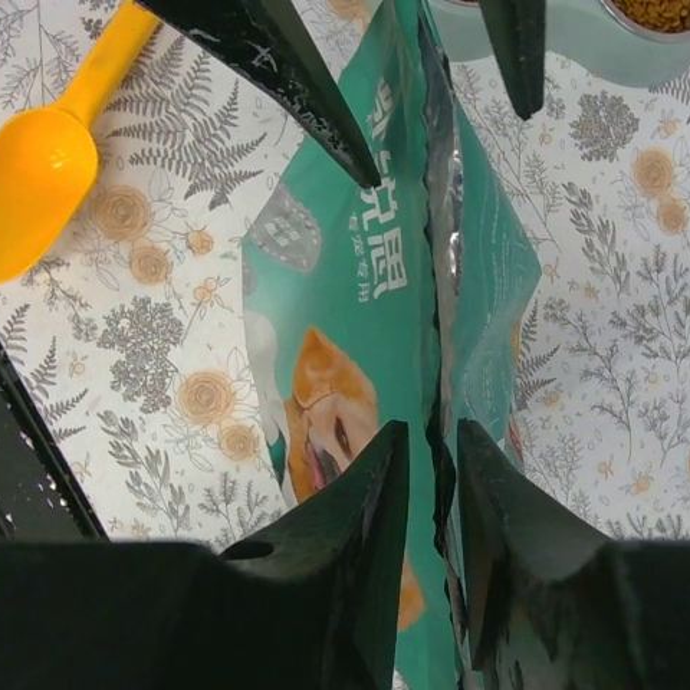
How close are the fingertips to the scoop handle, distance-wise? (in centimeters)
41.5cm
